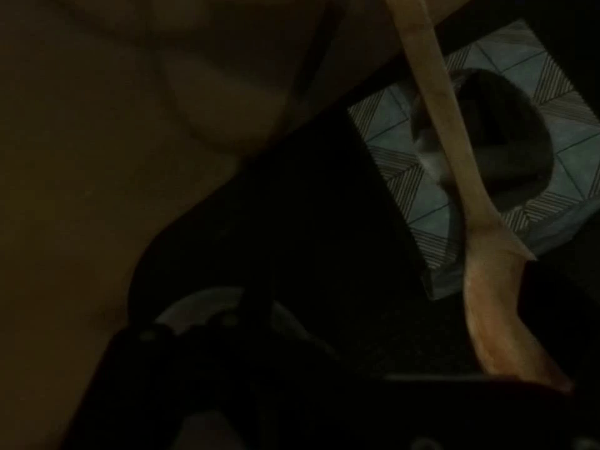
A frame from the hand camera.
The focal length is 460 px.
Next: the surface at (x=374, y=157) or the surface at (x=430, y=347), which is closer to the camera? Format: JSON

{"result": "surface at (x=374, y=157)"}

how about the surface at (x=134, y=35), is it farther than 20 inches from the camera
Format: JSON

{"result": false}

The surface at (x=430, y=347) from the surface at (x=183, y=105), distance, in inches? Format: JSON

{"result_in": 10.1}

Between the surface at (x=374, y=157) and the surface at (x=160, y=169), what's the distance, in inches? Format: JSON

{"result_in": 7.6}

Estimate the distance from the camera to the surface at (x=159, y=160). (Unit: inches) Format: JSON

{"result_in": 14.5}

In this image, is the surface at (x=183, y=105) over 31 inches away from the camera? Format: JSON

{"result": false}

